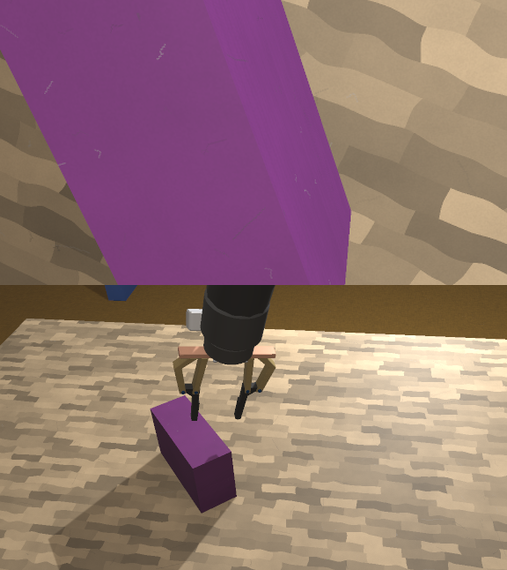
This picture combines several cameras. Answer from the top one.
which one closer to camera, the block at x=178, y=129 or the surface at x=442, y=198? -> The block at x=178, y=129 is the nearer one.
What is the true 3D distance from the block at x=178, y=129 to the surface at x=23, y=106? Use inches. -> Roughly 5.5in in a straight line.
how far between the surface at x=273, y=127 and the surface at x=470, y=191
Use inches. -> About 4.2in.
